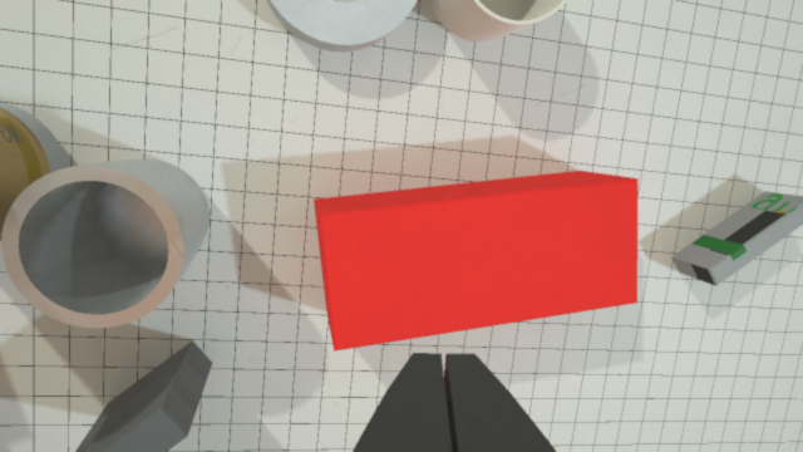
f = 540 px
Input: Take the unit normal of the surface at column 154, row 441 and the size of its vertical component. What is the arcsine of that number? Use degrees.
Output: ~90 degrees
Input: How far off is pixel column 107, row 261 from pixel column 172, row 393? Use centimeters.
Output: ~5.6 centimeters
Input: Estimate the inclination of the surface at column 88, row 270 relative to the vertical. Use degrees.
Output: ~1 degree
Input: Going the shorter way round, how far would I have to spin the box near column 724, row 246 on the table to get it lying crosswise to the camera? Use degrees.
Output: ~32 degrees
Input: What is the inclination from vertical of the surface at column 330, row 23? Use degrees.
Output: ~90 degrees
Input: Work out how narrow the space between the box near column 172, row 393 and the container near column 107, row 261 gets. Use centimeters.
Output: ~3.1 centimeters
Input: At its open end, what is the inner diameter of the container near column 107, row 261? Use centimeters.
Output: ~3.9 centimeters
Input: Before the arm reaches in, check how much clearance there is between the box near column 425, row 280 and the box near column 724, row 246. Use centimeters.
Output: ~4.8 centimeters
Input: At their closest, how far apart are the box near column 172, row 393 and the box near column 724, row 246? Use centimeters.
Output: ~22.0 centimeters
